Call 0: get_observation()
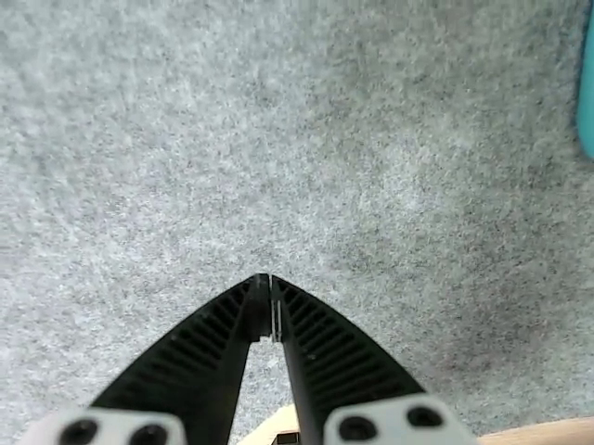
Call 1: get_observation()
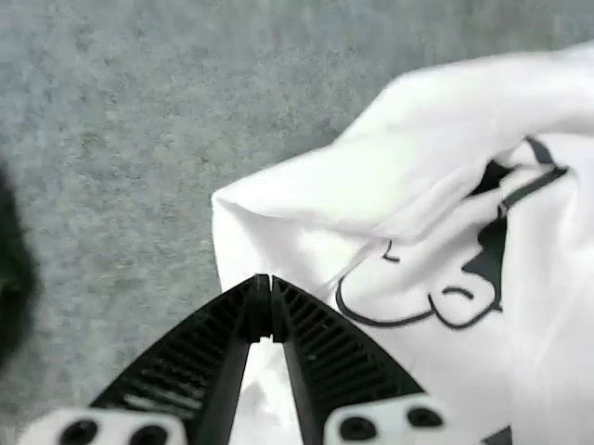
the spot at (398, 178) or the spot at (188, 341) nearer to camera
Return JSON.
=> {"result": "spot at (188, 341)"}
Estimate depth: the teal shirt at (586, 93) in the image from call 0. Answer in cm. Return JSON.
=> {"result_cm": 15}
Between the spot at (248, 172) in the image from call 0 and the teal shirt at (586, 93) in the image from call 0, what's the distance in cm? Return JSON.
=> {"result_cm": 13}
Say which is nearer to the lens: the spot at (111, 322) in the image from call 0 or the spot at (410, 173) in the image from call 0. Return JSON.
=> {"result": "spot at (410, 173) in the image from call 0"}
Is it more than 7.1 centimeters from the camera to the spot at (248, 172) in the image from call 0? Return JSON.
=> {"result": true}
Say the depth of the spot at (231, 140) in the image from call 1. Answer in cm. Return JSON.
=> {"result_cm": 18}
